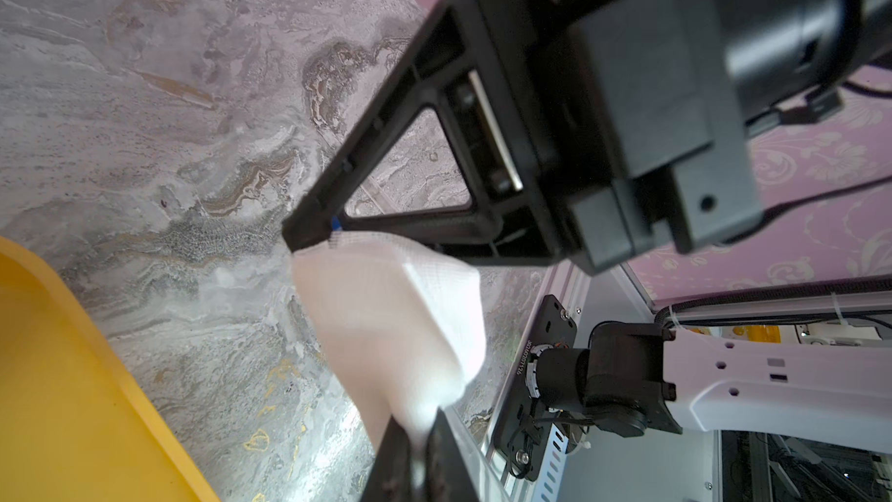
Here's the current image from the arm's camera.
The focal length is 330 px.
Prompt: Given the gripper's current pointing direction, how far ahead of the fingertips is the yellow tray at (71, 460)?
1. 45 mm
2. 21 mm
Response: 1. 45 mm

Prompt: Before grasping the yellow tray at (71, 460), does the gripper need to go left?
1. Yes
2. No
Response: 1. Yes

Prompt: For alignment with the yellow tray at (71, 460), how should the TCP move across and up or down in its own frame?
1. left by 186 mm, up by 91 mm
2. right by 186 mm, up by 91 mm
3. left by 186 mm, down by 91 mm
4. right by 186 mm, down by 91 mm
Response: 3. left by 186 mm, down by 91 mm

